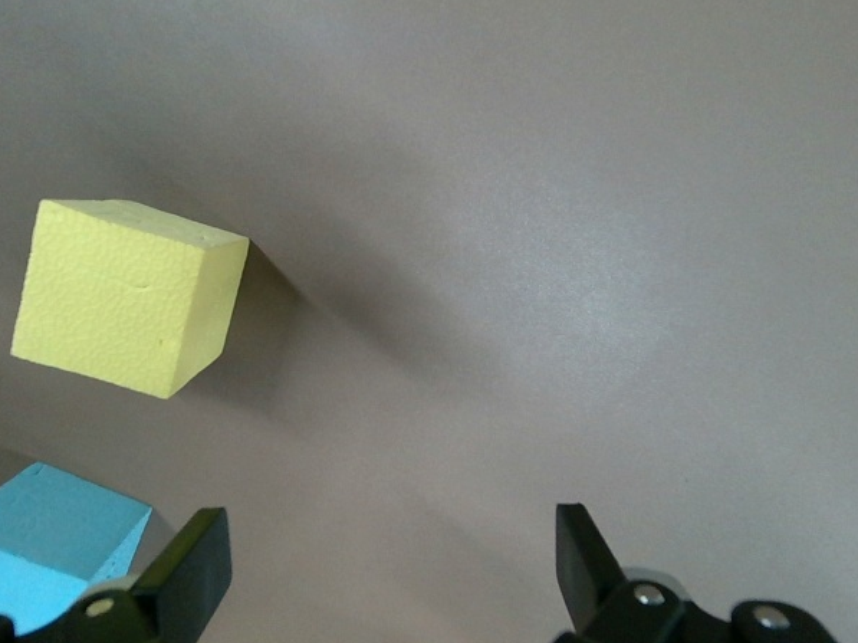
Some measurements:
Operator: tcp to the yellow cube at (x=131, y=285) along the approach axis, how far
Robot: 48 millimeters
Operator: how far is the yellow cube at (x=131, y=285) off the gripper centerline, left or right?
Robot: 98 millimeters left
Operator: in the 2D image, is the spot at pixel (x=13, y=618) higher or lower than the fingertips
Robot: lower
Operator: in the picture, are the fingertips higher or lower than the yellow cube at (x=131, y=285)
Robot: lower
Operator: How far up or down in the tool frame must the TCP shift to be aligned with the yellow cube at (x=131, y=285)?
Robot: 64 millimeters up
